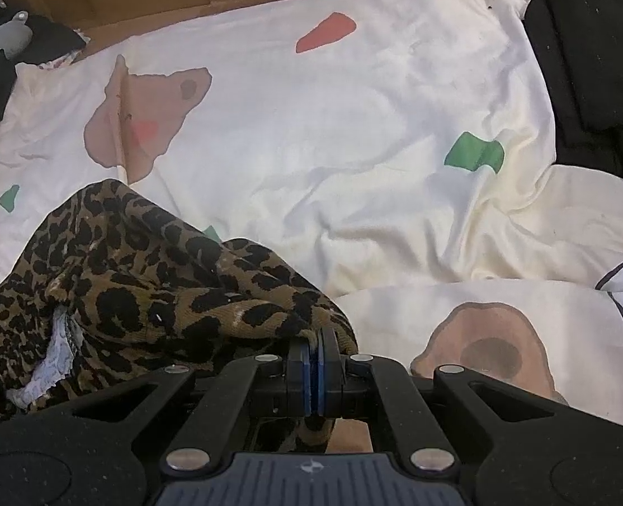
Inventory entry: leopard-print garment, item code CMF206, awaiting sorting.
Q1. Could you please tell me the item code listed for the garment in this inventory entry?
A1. The item code listed is CMF206.

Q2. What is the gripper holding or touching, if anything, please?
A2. A leopard-print cloth

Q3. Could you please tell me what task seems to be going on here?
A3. A gripper seems to be picking up or moving a piece of fabric on a bed-like surface.

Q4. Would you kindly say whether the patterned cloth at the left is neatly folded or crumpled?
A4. Crumpled

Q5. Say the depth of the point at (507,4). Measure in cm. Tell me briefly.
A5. 33.9 cm from the camera.

